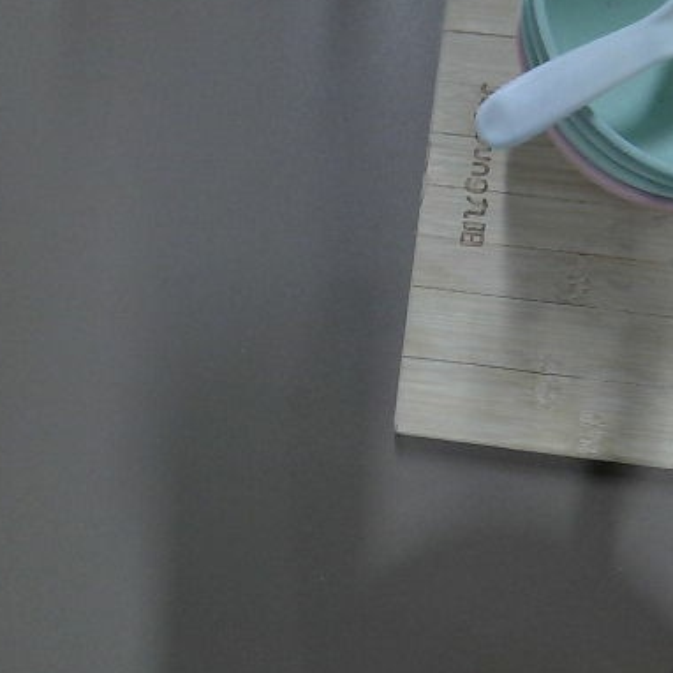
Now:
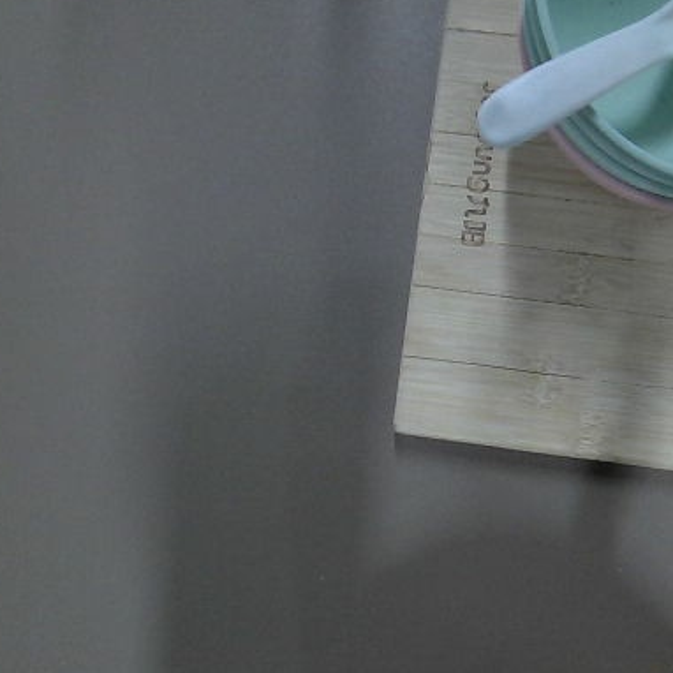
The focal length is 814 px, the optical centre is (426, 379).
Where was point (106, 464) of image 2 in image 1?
[108, 465]
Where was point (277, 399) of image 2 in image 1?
[278, 400]
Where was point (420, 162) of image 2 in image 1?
[419, 164]
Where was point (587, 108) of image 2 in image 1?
[585, 109]
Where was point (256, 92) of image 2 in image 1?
[255, 94]
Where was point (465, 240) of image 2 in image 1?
[465, 241]
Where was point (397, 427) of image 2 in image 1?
[398, 427]
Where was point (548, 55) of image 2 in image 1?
[546, 56]
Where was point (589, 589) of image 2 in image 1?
[589, 588]
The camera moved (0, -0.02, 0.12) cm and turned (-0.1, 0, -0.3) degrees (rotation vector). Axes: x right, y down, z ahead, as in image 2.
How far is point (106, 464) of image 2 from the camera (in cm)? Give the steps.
Match in image 1: (108, 465)
Lens distortion: small
With the camera's turn undone = (108, 465) rotated by (0.1, 0, 0.3) degrees = (108, 462)
Disparity in x = 108 - 106 = 2 px, too small to triangulate
Estimated depth ~ 36.9 cm
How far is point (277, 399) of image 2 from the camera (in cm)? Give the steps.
Match in image 1: (278, 400)
Lens distortion: small
With the camera's turn undone = (278, 400) rotated by (0.1, 0, 0.3) degrees = (278, 398)
Disparity in x = 278 - 277 = 1 px, too small to triangulate
Estimated depth ~ 36.5 cm
